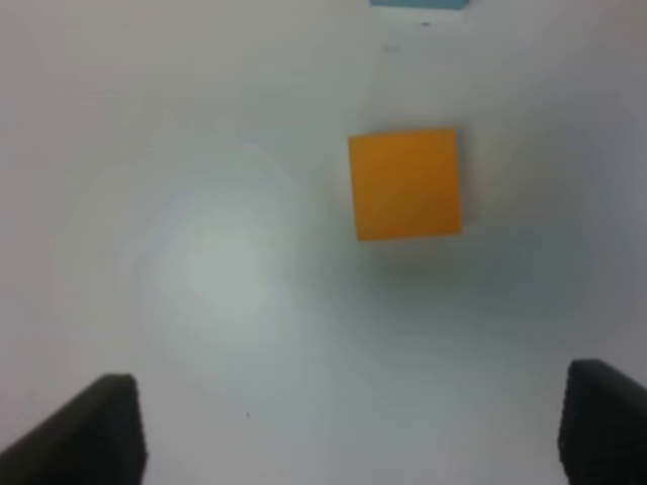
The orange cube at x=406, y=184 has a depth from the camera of 9.3 inches.
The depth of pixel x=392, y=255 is 11.0 inches.
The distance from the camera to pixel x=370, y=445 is 11.2 inches.
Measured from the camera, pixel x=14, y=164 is 11.5 inches away.
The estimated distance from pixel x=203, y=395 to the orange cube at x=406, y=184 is 5.5 inches.
